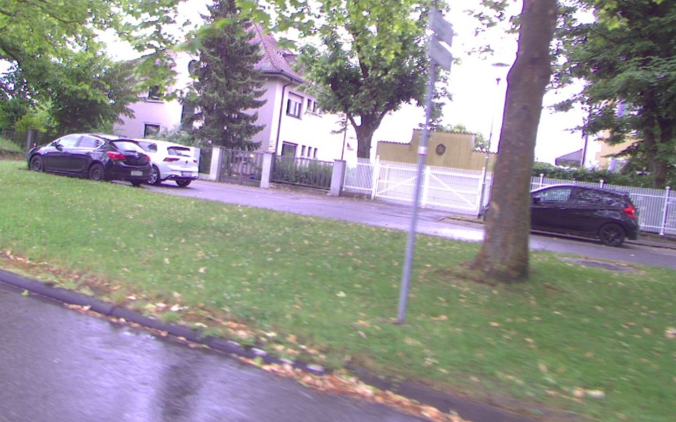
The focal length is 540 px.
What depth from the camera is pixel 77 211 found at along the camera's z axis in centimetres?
938

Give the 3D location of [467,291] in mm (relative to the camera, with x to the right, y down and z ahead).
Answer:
(1534, 917, 6728)

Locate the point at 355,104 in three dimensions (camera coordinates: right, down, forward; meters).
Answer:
(0.66, -4.14, 21.86)

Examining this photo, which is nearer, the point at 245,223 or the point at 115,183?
the point at 245,223

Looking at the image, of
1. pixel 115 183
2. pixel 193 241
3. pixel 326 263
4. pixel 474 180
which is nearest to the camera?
pixel 326 263

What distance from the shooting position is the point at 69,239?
23.8 feet

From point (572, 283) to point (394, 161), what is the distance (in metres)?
20.7

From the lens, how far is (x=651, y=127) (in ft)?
67.1

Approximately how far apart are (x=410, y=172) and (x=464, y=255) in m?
19.4

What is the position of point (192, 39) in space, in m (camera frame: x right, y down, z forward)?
(-1.15, -1.29, 4.14)

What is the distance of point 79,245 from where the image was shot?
708cm

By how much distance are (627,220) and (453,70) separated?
11806 mm

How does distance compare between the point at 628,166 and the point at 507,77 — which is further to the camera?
the point at 628,166

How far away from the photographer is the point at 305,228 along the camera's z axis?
1006 cm

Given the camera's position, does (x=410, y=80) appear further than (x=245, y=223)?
Yes

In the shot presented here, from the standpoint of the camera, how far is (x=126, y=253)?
699cm

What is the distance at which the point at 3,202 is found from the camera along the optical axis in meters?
9.93

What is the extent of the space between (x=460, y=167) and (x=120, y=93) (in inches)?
800

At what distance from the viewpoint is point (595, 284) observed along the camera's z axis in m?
7.41

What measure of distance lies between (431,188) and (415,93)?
3722mm

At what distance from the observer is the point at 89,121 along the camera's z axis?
29.8 metres

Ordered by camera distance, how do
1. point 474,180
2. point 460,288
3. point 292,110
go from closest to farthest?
point 460,288, point 474,180, point 292,110

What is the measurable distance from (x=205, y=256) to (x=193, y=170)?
11471 mm
